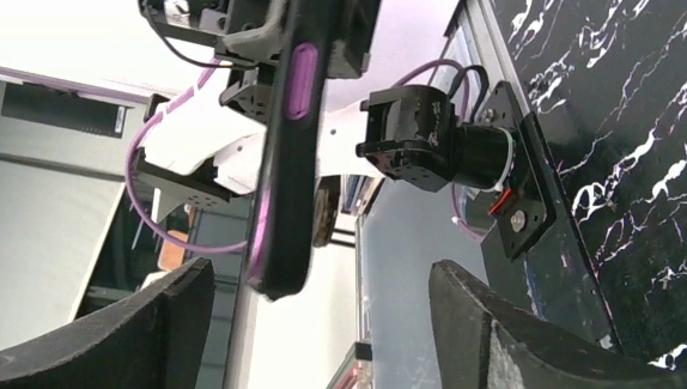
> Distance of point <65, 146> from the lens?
About 323.1 centimeters from the camera.
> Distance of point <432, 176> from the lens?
About 47.6 centimeters from the camera.
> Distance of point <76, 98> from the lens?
About 92.2 centimeters from the camera.
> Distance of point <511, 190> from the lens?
About 49.2 centimeters from the camera.
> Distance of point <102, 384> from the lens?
About 7.9 centimeters from the camera.
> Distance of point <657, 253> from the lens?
About 31.7 centimeters from the camera.
